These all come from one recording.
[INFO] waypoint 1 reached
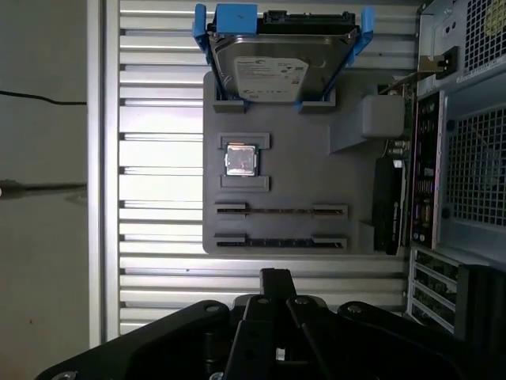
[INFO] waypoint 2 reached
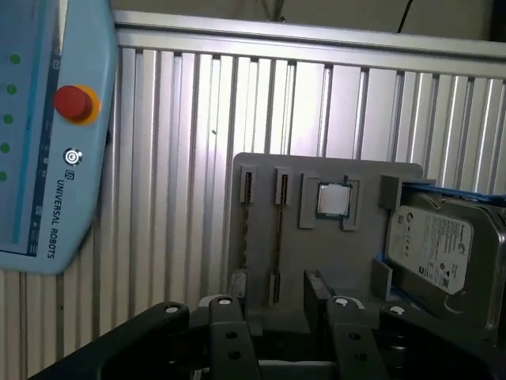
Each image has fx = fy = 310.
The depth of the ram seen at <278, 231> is 13 inches.
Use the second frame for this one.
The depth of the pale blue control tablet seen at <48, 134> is 12 inches.
